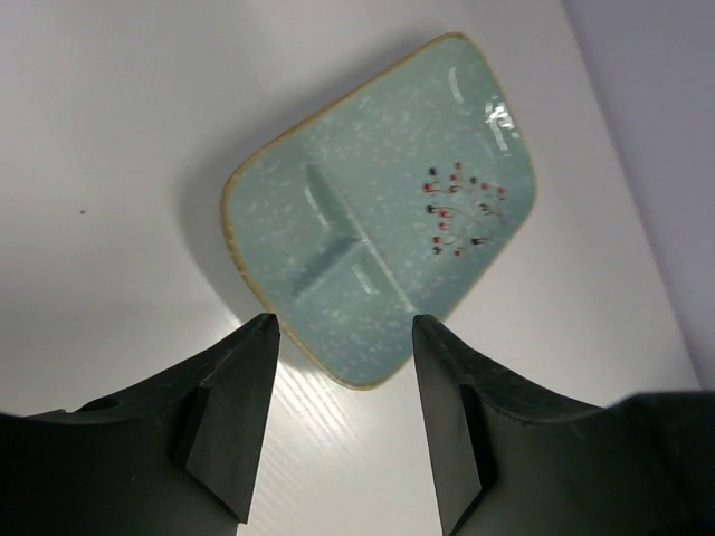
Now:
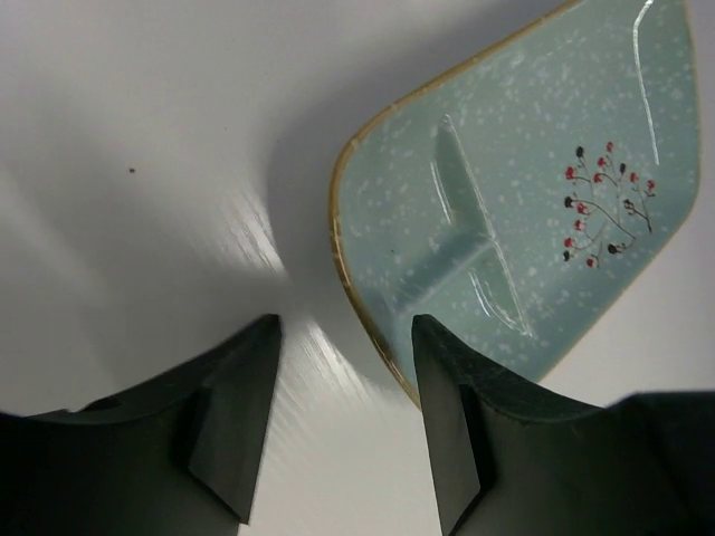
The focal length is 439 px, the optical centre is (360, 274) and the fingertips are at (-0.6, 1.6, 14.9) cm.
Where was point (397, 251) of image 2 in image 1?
[290, 255]
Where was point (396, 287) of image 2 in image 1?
[292, 281]
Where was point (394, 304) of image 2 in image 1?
[292, 293]
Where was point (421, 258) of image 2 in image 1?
[311, 259]
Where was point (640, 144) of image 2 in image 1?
[484, 162]
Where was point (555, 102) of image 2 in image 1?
[402, 137]
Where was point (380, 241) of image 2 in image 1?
[274, 248]
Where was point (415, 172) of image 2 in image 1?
[294, 196]
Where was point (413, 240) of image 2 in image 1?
[303, 246]
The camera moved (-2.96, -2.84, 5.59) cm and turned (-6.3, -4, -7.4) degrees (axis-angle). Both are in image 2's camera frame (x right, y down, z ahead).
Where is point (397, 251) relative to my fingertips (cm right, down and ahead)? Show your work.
Same point in image 1: (290, 255)
Lens distortion: small
Without the rotation = (290, 255) rotated by (6.3, 4, 7.4) degrees = (327, 200)
Disparity in x = 327 − 397 = -70 px
Pixels from centre = 327 − 360 = -33 px
Depth = (focal length × move right − pixels from centre × move ahead) / disparity = (439 × (-2.96) − (-33) × 5.59) / (-70) = (-1299.44 − (-184.47)) / (-70) = -1114.97 / (-70) = 15.9 cm
Right of the camera = (x − centre x) × depth / focal length = (397 − 360) × 15.9 / 439 = 1.3 cm
Down from the camera = (y − centre y) × depth / focal length = (251 − 274) × 15.9 / 439 = -0.8 cm
From the fingertips = (right, down, depth) − fingertips = (1.3, -0.8, 15.9) − (-0.6, 1.6, 14.9) = (1.9, -2.4, 1.0) cm
Between the fingers? no
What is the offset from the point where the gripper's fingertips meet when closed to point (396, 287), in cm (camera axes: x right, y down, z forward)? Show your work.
Same point in image 1: (292, 281)
Lens distortion: small
Without the rotation = (292, 281) rotated by (6.3, 4, 7.4) degrees = (326, 226)
Disparity in x = 326 − 396 = -70 px
Pixels from centre = 326 − 360 = -34 px
Depth = (focal length × move right − pixels from centre × move ahead) / disparity = (439 × (-2.96) − (-34) × 5.59) / (-70) = (-1299.44 − (-190.06)) / (-70) = -1109.38 / (-70) = 15.8 cm
Right of the camera = (x − centre x) × depth / focal length = (396 − 360) × 15.8 / 439 = 1.3 cm
Down from the camera = (y − centre y) × depth / focal length = (287 − 274) × 15.8 / 439 = 0.5 cm
From the fingertips = (right, down, depth) − fingertips = (1.3, 0.5, 15.8) − (-0.6, 1.6, 14.9) = (1.9, -1.1, 0.9) cm
Between the fingers? maybe
